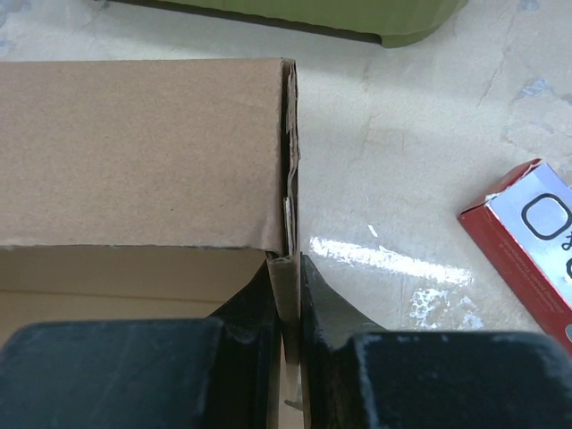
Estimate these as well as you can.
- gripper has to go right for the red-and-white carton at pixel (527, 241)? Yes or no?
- Yes
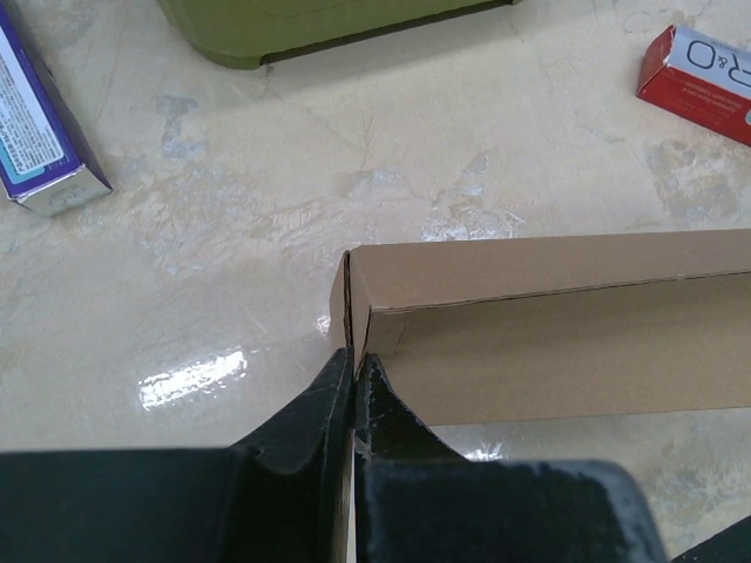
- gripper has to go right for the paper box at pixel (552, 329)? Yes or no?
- Yes
